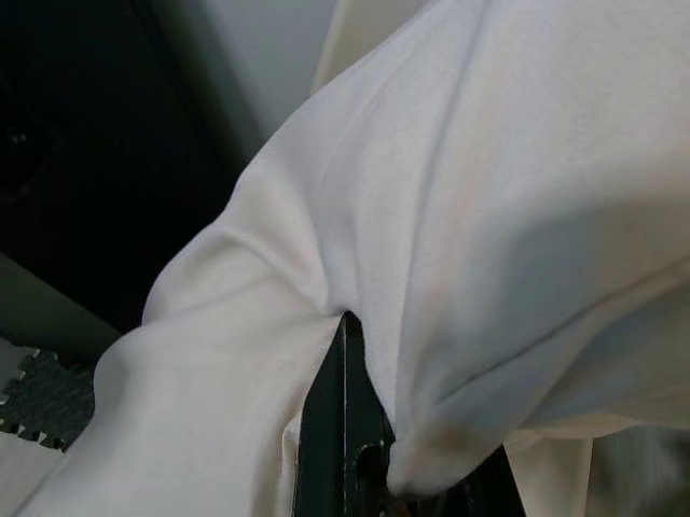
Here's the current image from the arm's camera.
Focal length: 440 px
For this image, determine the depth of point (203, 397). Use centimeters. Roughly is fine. ~11 cm.
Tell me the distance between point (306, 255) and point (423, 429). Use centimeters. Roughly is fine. ~7 cm.
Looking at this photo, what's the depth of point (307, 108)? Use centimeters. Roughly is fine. ~14 cm.
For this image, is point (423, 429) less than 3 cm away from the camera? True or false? False.
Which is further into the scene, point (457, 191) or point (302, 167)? Point (302, 167).
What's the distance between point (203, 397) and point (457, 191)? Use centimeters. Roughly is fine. ~9 cm.
